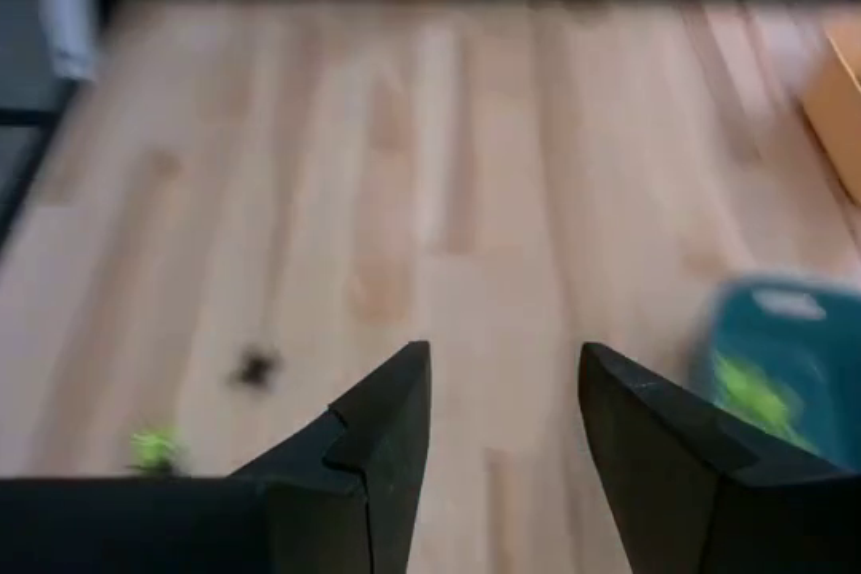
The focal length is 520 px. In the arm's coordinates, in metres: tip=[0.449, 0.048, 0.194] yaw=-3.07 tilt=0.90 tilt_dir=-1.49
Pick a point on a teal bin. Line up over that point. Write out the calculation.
Teal bin: at (788, 357)
Going straight down, the gripper lands at: (495, 511)
Gap right in the image ≈ 0.178 m
Gap up in the image ≈ 0.083 m
Image right, in the arm's axes = (cos(yaw), sin(yaw)) = (cos(-3.07), sin(-3.07)) = (-0.997, -0.072)
Image up, in the arm's axes = (-sin(yaw), cos(yaw)) = (0.072, -0.997)
Move = gap right × image right + gap up × image up = 0.178 × (-0.997, -0.072) + 0.083 × (0.072, -0.997) = (-0.171, -0.096) m
New position = tip + move = (0.449, 0.048) + (-0.171, -0.096) = (0.278, -0.048) m
Distance to move = √((-0.171)² + (-0.096)²) = 0.196 m
Lined up already (within 0.02 m)? 0.196 ≥ 0.02, so no
